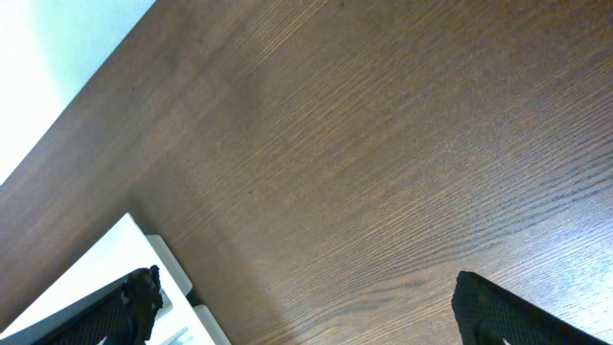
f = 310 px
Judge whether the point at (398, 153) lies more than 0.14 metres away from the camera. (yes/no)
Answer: yes
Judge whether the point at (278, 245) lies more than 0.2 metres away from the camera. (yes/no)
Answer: yes
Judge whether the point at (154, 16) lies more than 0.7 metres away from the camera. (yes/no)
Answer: no
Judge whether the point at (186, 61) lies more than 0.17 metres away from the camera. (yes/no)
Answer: yes
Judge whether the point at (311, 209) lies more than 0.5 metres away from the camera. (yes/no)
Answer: no
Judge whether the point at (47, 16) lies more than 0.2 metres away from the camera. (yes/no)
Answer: yes
